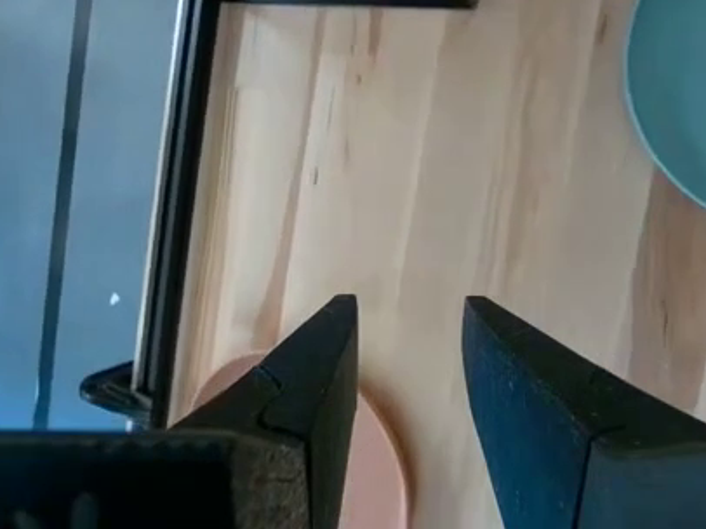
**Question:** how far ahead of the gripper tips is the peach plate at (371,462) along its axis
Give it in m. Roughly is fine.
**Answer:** 0.21 m

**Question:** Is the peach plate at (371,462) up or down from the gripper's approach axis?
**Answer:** down

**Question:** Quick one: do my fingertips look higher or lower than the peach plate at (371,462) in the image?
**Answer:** higher

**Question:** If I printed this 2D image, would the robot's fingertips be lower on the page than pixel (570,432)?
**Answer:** no

